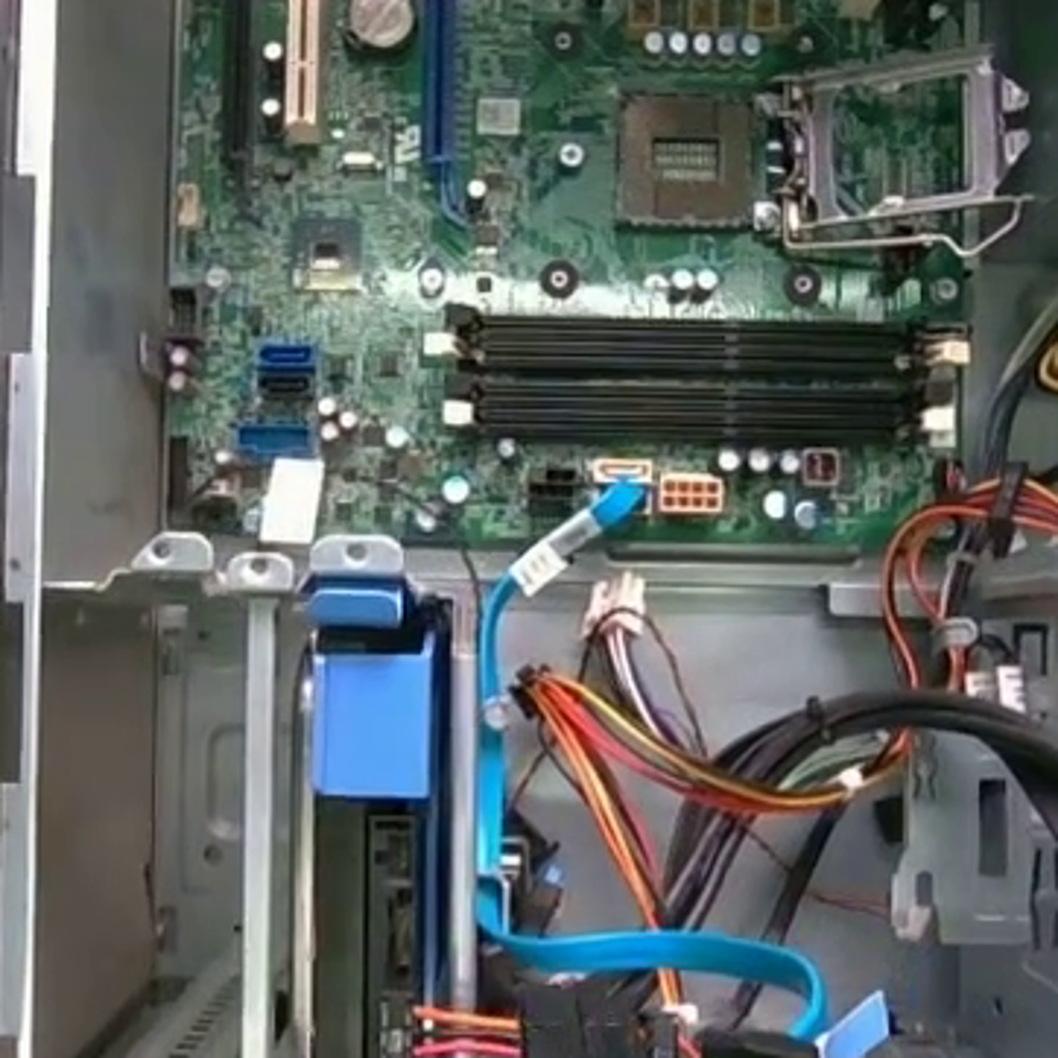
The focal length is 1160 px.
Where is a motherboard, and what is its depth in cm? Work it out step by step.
Pixel: (580, 185)
Edges: (174, 203), (989, 223)
Apparent size = sqrt((989 - 174)^2 + (223 - 203)^2) = 815 px
Physical size: about 24.5 cm
Distance = focal length * physical size / apparent size = 1160 * 24.5 / 815 = 34.9 cm
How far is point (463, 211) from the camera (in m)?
0.357
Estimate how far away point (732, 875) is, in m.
0.365
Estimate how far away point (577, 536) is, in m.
0.307
